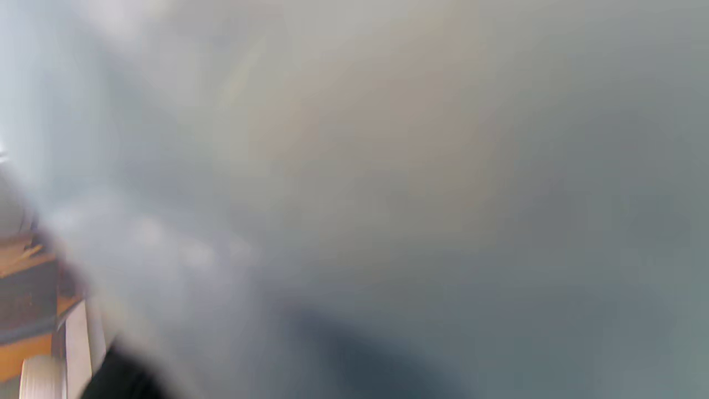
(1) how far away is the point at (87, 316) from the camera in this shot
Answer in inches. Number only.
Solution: 18.4
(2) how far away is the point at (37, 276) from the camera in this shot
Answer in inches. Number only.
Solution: 21.1
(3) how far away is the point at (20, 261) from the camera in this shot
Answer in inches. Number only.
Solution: 22.5
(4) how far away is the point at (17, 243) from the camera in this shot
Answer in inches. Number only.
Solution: 24.5
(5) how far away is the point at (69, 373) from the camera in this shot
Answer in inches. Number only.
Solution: 15.2
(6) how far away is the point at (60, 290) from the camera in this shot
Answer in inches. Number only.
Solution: 20.1
